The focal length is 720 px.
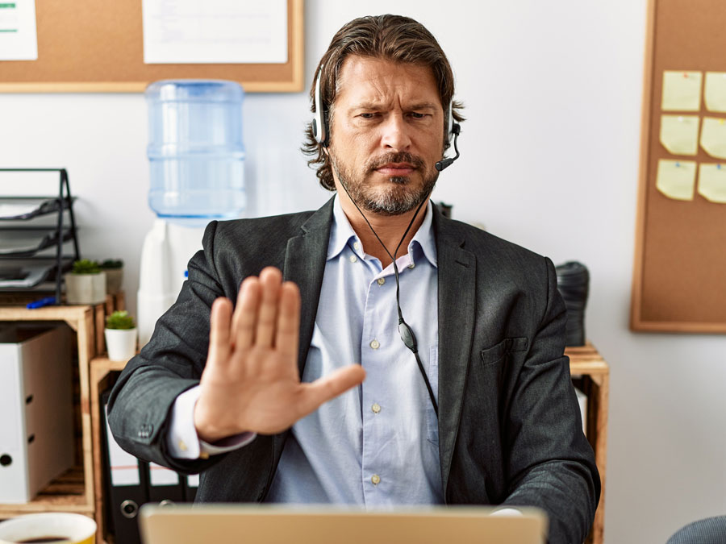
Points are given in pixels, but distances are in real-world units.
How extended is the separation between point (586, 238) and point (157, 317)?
1.23 metres

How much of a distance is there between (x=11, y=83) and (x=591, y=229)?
5.70 feet

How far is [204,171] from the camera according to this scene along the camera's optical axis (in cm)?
210

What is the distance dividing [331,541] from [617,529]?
75.0 inches

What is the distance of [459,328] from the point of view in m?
1.27

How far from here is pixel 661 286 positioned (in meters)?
2.09

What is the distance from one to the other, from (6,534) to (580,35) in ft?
6.16

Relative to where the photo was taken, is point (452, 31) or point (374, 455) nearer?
point (374, 455)

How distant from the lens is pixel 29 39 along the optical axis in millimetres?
2066

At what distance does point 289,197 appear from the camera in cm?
210

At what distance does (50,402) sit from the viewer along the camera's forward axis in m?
1.99

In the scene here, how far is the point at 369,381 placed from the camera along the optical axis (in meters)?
1.27

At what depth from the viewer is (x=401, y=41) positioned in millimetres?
1309

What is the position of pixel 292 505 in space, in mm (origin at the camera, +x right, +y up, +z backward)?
(-121, -402, -1233)

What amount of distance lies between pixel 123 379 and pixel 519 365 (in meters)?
0.69

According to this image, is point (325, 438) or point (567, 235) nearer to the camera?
point (325, 438)

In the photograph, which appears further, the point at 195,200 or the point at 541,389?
the point at 195,200

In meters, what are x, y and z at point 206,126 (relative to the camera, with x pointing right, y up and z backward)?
(-0.45, 0.42, -2.07)

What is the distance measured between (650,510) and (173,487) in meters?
1.43

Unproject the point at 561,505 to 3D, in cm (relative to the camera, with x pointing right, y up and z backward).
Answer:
(30, -35, -109)

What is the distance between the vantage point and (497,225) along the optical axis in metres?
2.10
